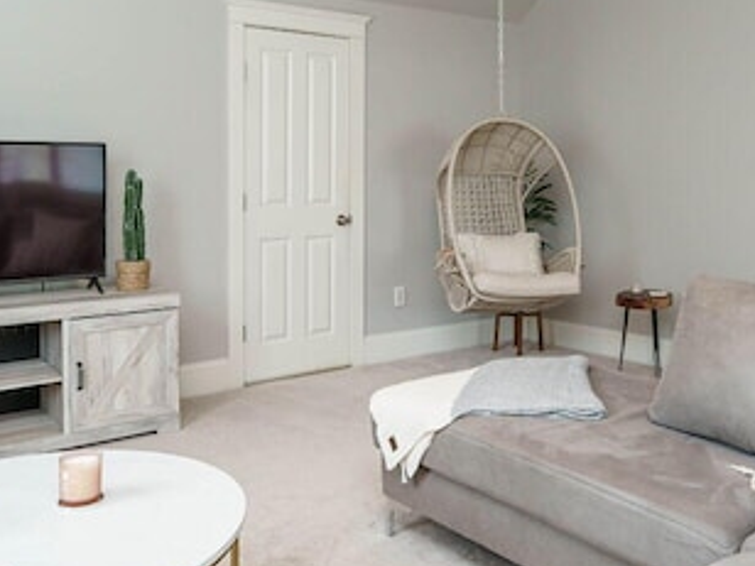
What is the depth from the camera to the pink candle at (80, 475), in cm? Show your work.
Edge pixels: (80, 451), (80, 507)
True size parallel to the image plane ≈ 13.0 cm
Size in pixels = 507 − 451 = 56 px
Focal length ≈ 800 px
Depth = focal length × true size / size in pixels = 800 × 13.0 / 56 = 185.7 cm
